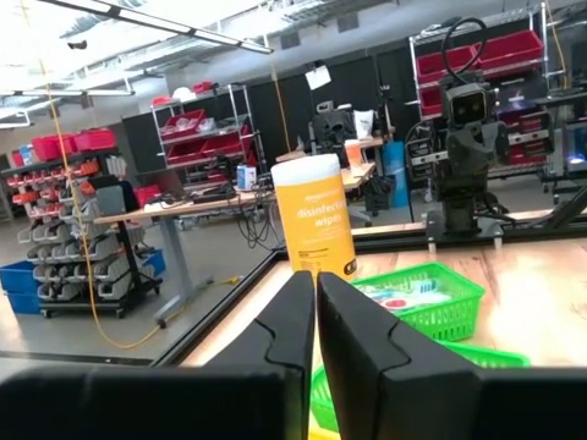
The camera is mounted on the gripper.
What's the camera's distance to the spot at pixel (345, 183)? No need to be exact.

The camera is 202 centimetres from the spot at pixel (345, 183).

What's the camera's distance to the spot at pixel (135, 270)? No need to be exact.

The camera is 306 centimetres from the spot at pixel (135, 270).

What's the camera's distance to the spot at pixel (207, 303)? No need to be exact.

The camera is 287 centimetres from the spot at pixel (207, 303).

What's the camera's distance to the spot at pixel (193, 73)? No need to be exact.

The camera is 524 centimetres from the spot at pixel (193, 73).

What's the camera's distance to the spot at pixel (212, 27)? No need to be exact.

The camera is 467 centimetres from the spot at pixel (212, 27).

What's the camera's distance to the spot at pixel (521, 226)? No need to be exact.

The camera is 68 centimetres from the spot at pixel (521, 226).

